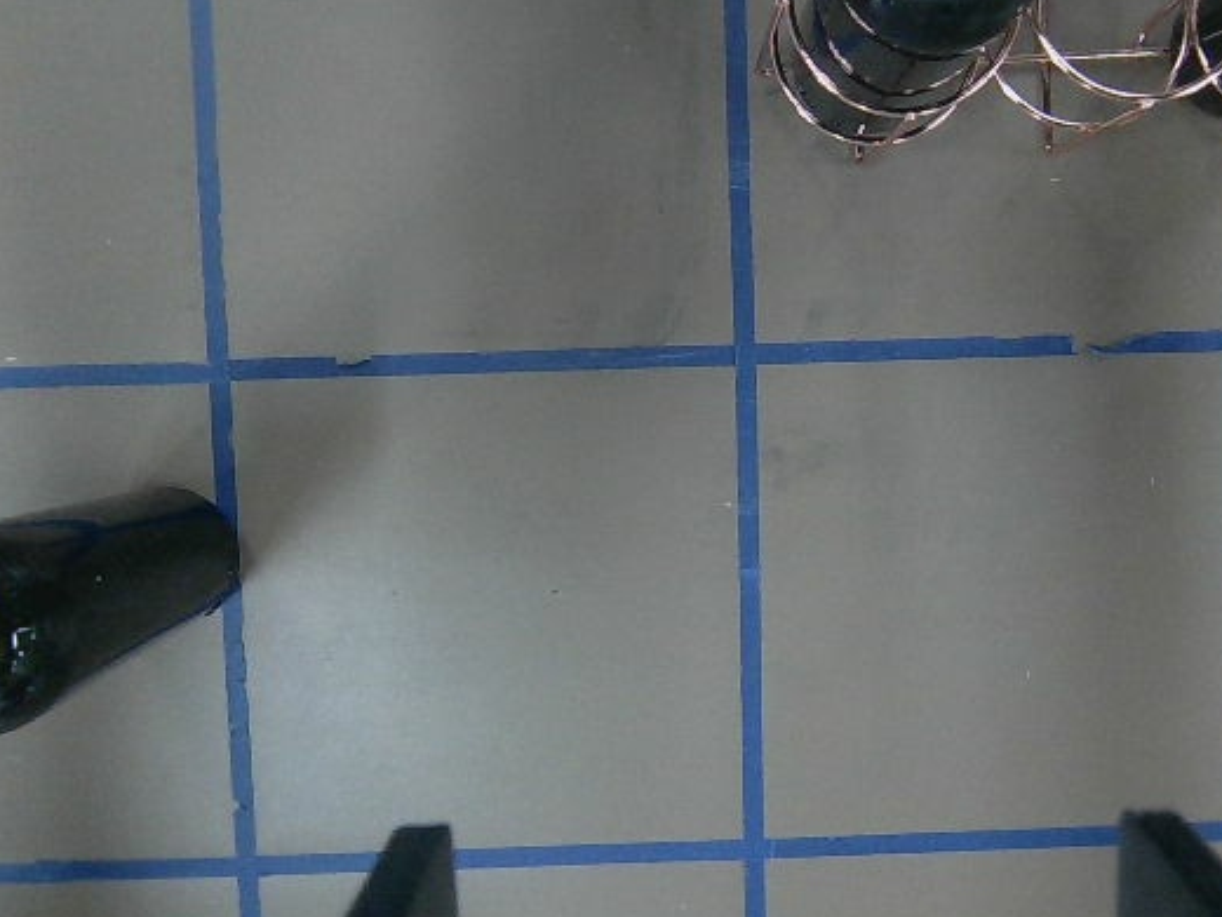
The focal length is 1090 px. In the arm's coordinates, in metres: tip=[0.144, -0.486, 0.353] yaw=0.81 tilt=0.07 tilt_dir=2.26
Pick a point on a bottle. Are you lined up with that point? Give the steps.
Bottle: at (52, 593)
Going straight down, the gripper lands at: (720, 543)
Gap right in the image ~ -0.230 m
Gap up in the image ~ 0.006 m (as if seen from straight overhead; perspective puts the point's pixel below the landing spot)
Image right, in the arm's axes = (cos(yaw), sin(yaw)) = (cos(0.81), sin(0.81)) = (0.689, 0.724)
Image up, in the arm's axes = (-sin(yaw), cos(yaw)) = (-0.724, 0.689)
Move = gap right * image right + gap up * image up = -0.230 * (0.689, 0.724) + 0.006 * (-0.724, 0.689) = (-0.163, -0.162) m
New position = tip + move = (0.144, -0.486) + (-0.163, -0.162) = (-0.019, -0.648) m
Length of the move = sqrt((-0.163)**2 + (-0.162)**2) = 0.230 m
Lined up (within 0.02 m)? 0.230 >= 0.02, so no
